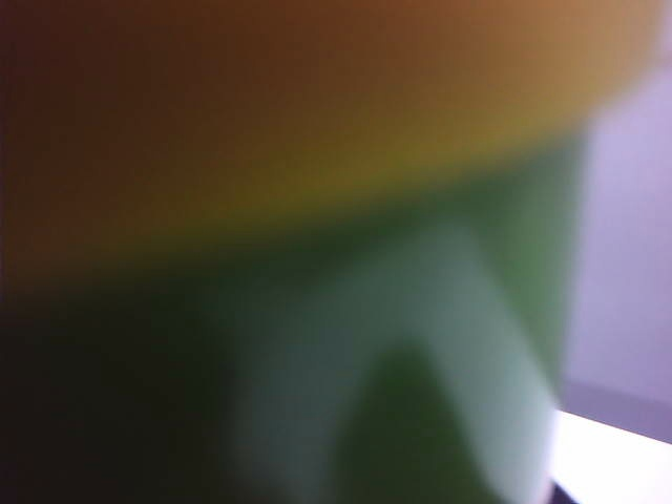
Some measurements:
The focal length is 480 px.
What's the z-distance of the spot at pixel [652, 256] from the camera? Around 51.6 cm.
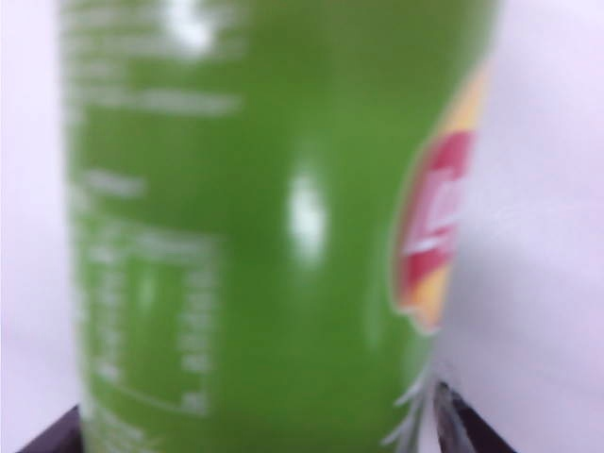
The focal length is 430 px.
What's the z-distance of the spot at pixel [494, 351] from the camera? Around 12.2 cm.
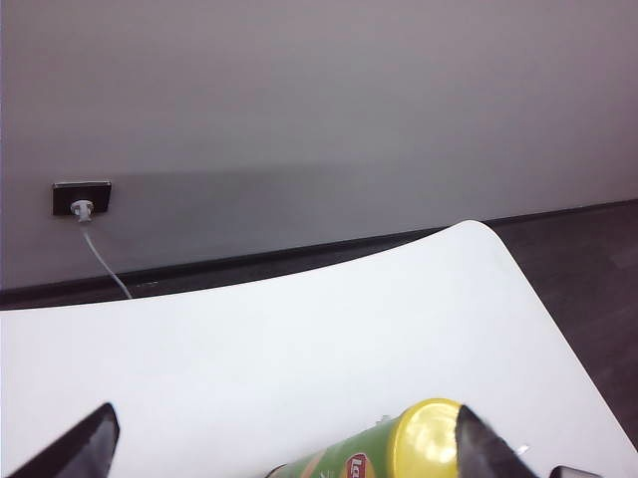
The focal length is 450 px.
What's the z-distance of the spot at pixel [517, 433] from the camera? Around 51.7 cm.
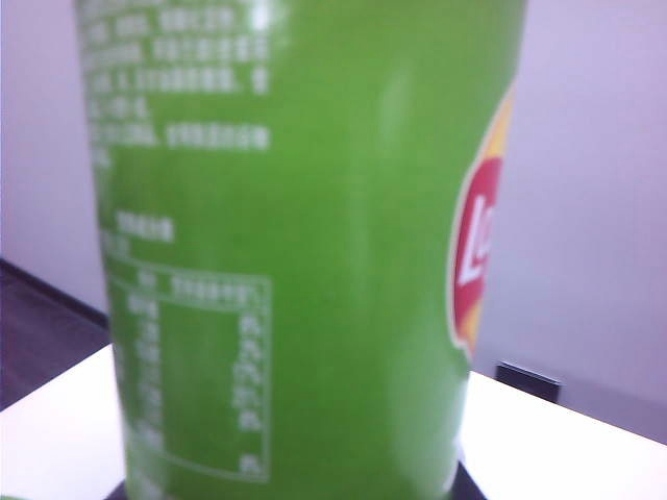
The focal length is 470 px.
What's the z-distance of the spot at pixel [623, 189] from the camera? Around 50.5 cm.
